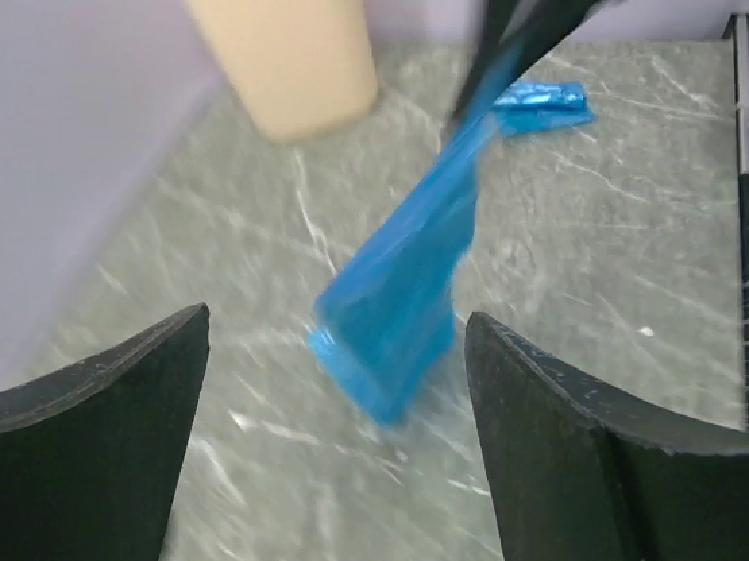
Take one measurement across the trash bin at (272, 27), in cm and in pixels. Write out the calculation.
Actual size ≈ 18.6 cm
Edges: (206, 40), (362, 10)
Size in the image = √((362 - 206)² + (40 - 10)²) = 159 px
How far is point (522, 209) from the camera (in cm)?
57.7
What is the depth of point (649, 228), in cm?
52.6
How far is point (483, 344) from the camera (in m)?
0.130
